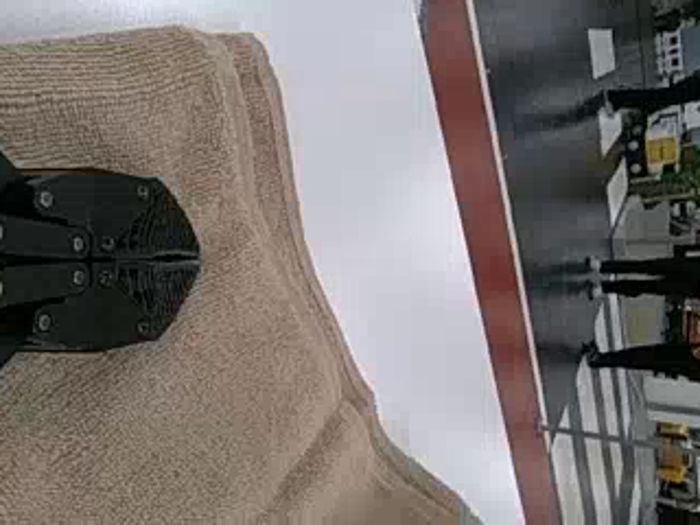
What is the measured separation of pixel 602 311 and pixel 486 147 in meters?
2.952

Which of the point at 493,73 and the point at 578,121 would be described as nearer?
the point at 493,73

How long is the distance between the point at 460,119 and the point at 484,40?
2.083 ft

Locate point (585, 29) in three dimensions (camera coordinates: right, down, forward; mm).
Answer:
(2359, -2340, 4713)

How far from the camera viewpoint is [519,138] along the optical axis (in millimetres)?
3019

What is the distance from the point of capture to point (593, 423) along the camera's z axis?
418.5 cm

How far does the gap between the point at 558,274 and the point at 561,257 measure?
0.555 ft

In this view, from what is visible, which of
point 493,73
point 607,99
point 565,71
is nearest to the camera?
point 493,73

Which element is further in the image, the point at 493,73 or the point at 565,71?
the point at 565,71

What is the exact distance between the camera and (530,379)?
9.833 feet

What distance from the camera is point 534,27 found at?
11.117 feet

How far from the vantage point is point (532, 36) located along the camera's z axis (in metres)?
3.344

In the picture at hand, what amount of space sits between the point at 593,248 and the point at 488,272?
257.7 centimetres

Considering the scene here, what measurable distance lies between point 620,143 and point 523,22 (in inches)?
141.52

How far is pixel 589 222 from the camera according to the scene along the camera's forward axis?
4.462 metres

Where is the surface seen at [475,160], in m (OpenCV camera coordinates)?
(0.658, -0.533, 2.482)

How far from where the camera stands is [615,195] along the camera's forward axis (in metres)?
5.535

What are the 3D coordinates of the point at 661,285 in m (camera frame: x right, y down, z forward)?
(2.973, 0.220, 4.497)

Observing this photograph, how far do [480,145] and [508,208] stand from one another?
475 mm

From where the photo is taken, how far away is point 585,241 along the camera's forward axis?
168.06 inches

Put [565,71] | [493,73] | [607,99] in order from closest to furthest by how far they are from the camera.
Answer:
[493,73] < [565,71] < [607,99]

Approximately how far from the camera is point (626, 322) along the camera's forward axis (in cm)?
560.8
